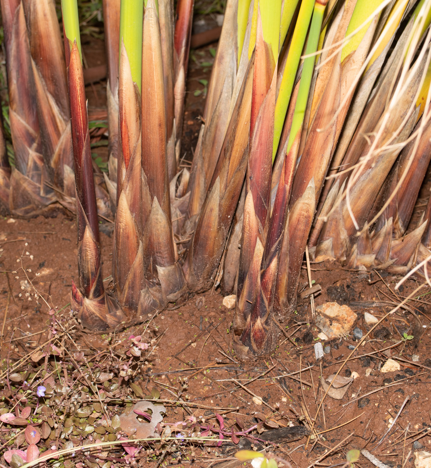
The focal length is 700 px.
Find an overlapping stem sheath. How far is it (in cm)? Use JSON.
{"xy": [222, 193], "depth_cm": 57.2}
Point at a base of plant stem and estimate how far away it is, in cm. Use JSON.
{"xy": [97, 311], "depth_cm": 59.1}
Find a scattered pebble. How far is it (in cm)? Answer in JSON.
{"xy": [335, 319], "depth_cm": 60.7}
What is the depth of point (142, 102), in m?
0.545
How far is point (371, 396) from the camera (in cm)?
56.3
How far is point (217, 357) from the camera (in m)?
0.594
